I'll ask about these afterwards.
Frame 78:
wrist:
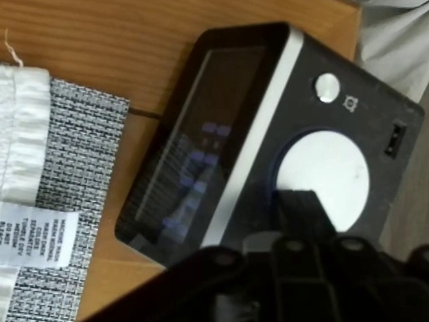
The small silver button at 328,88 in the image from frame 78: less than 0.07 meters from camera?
No
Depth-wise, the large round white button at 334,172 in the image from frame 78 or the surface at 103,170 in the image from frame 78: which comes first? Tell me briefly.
The large round white button at 334,172 in the image from frame 78 sits closer.
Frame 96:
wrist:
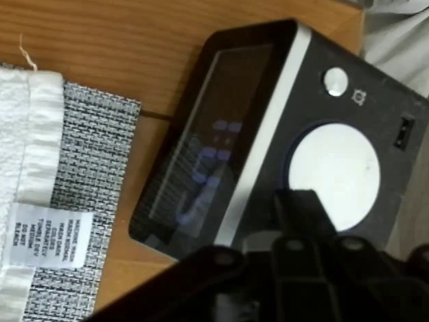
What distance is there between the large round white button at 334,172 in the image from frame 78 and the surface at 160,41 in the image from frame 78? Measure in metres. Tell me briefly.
About 0.097 meters, straight-line.
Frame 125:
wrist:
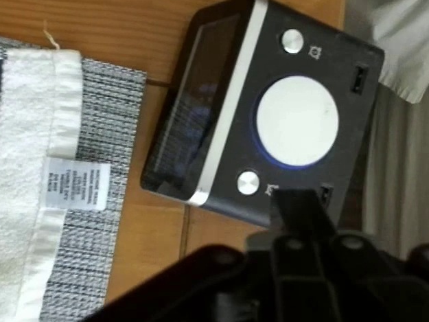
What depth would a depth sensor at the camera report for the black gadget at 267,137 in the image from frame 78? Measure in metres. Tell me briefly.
The camera is 0.167 meters from the black gadget at 267,137 in the image from frame 78.
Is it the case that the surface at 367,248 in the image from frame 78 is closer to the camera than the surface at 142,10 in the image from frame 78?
Yes
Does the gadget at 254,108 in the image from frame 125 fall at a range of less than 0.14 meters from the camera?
No
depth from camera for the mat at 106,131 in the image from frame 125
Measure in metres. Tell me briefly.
Close to 0.259 meters.
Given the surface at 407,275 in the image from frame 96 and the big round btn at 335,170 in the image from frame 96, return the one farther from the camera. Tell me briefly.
The big round btn at 335,170 in the image from frame 96 is the farther one.
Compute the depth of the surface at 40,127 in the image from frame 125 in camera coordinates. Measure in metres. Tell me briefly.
0.247 meters.
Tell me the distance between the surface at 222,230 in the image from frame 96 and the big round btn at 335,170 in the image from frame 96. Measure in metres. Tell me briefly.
Straight line: 0.045 meters.
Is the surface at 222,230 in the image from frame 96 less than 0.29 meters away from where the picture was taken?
Yes
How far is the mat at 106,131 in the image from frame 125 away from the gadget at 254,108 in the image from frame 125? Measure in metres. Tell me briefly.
approx 0.087 meters
